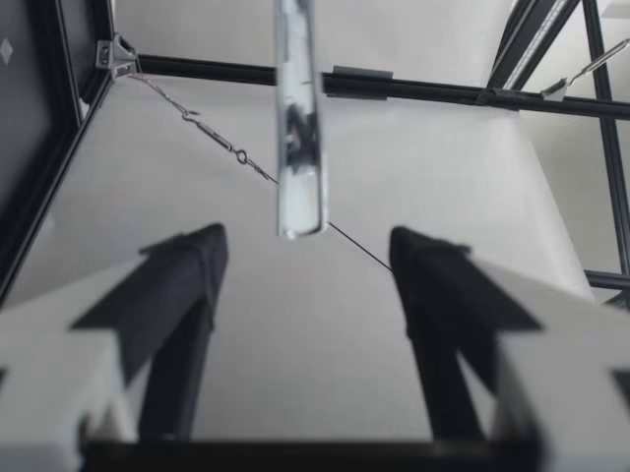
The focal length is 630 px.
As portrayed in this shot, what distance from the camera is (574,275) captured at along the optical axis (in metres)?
0.732

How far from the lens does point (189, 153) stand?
0.797 meters

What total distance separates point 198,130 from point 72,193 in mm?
199

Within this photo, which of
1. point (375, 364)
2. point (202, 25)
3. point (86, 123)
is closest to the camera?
point (375, 364)

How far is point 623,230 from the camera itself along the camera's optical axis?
89.5 cm

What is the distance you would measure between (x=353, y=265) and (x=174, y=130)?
308 millimetres

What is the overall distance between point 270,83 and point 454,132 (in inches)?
10.86

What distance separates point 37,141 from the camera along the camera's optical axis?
2.164 feet

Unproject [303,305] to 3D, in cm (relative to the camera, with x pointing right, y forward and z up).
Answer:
(-0.9, 66.1, -6.4)

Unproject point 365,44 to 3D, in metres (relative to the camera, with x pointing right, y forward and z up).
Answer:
(0.079, 0.929, 0.297)

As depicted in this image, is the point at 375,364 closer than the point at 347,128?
Yes

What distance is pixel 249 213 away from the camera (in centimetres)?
74.1

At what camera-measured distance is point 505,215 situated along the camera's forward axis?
31.15 inches

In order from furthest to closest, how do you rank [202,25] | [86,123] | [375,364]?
[202,25]
[86,123]
[375,364]

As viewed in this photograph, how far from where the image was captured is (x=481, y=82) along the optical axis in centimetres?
96.4

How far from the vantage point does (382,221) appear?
2.486 feet

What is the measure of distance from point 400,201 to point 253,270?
21.9cm

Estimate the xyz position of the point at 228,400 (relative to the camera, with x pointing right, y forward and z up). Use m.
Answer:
(-0.076, 0.574, -0.143)

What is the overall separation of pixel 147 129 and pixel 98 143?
67 mm

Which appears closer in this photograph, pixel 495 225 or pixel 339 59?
pixel 495 225

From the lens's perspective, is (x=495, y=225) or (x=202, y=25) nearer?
(x=495, y=225)

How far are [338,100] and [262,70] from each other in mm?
119

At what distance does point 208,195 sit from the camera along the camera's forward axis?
750mm
